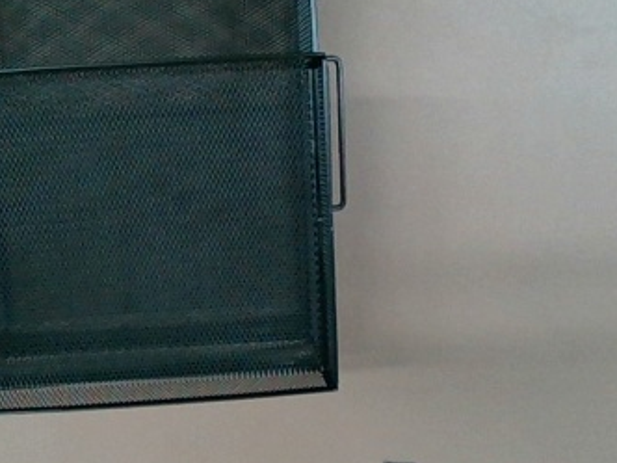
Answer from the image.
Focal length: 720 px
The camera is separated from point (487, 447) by 25 in.
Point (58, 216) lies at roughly 21 in from the camera.
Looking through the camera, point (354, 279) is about 23 in away.
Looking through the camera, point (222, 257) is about 22 in away.
